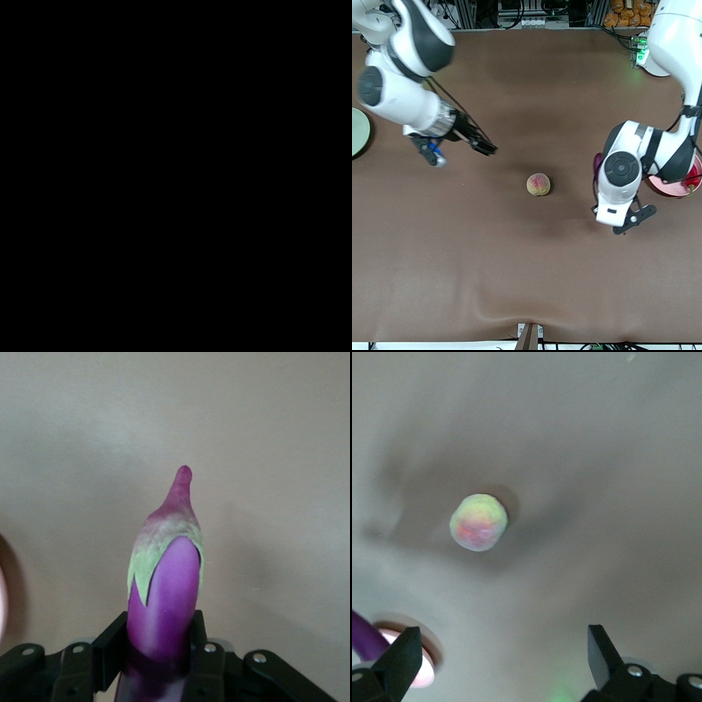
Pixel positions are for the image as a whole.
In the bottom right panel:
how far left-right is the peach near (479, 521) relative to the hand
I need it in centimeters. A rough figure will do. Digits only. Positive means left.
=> 4
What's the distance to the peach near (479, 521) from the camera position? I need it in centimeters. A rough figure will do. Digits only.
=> 36
